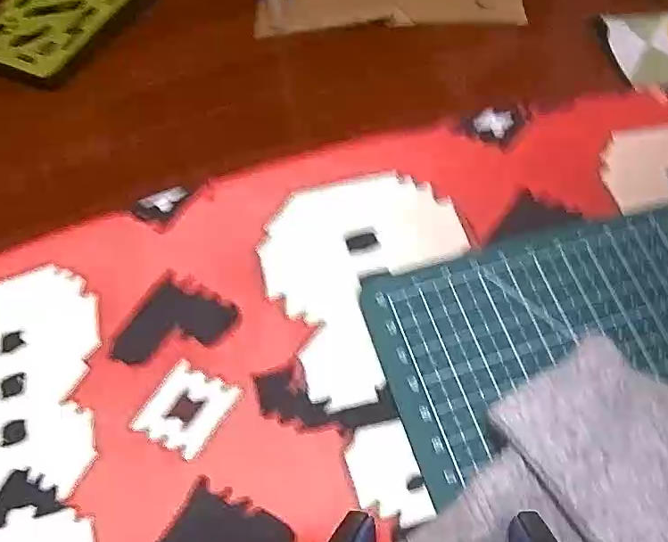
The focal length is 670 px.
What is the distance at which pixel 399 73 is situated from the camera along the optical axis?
102.6 centimetres

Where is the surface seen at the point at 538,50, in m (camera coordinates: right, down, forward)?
(0.327, -0.381, 1.041)

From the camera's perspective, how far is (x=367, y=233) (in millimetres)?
228

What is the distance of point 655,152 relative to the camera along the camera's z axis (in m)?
0.242

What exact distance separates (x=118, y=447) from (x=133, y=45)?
3.641ft

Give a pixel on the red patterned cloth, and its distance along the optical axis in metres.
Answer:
(45, 378), 0.208 metres

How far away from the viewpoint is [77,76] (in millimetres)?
1119

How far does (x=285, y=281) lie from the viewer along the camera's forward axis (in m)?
0.220

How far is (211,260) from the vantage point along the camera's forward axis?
0.227 m

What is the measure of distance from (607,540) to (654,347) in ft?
0.233

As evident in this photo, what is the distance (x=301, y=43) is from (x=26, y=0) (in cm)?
59.2

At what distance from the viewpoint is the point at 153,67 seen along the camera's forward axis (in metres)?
1.099

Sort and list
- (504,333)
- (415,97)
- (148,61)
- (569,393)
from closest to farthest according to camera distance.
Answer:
(569,393) → (504,333) → (415,97) → (148,61)

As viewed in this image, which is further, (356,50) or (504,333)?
(356,50)

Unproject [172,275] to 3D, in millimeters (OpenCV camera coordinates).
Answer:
(-56, 1, 225)

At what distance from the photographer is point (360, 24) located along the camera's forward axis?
1105 mm

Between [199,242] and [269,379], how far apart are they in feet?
0.199

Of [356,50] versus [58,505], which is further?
[356,50]
